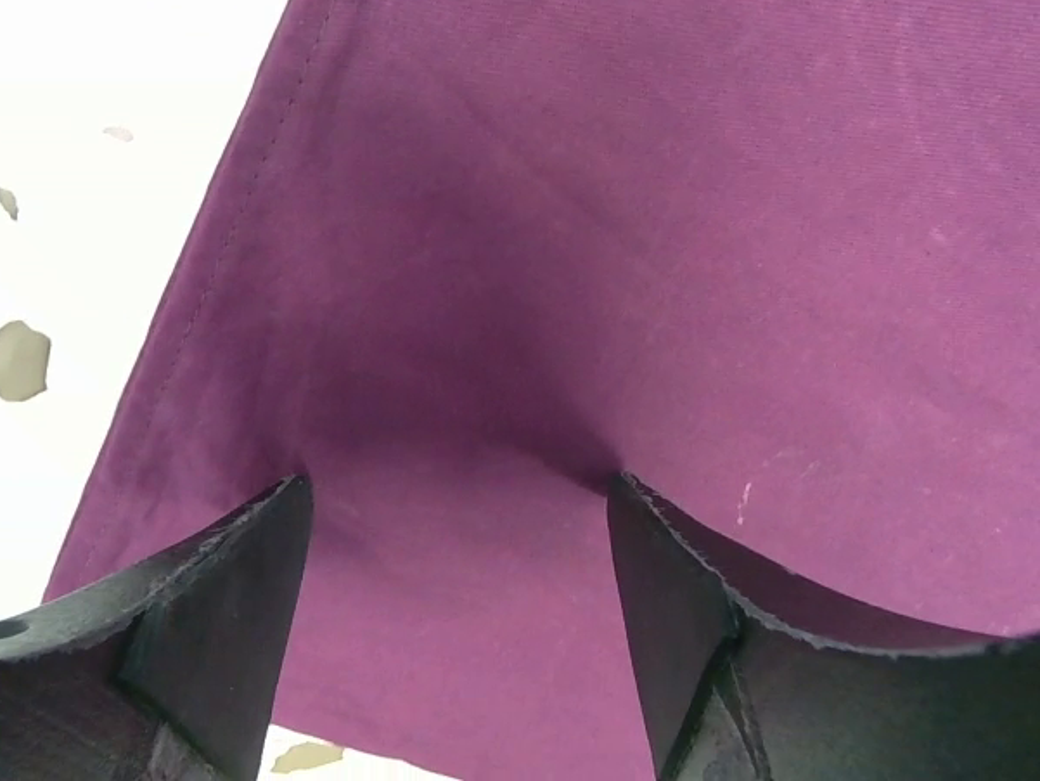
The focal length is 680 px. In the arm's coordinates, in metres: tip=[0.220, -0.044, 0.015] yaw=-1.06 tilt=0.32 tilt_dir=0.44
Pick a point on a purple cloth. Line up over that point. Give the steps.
Purple cloth: pixel (561, 217)
Where the gripper would land: (460, 469)
Offset right in the image ≈ 0.019 m
Offset up in the image ≈ 0.058 m
Image right, in the arm's axes = (cos(yaw), sin(yaw)) = (cos(-1.06), sin(-1.06)) = (0.489, -0.872)
Image up, in the arm's axes = (-sin(yaw), cos(yaw)) = (0.872, 0.489)
Move = offset right × image right + offset up × image up = 0.019 × (0.489, -0.872) + 0.058 × (0.872, 0.489) = (0.060, 0.012) m
New position = tip + move = (0.220, -0.044) + (0.060, 0.012) = (0.280, -0.032) m
Distance to move = √(0.060² + 0.012²) = 0.061 m
Lined up before moving (within 0.02 m)? 0.061 ≥ 0.02, so no
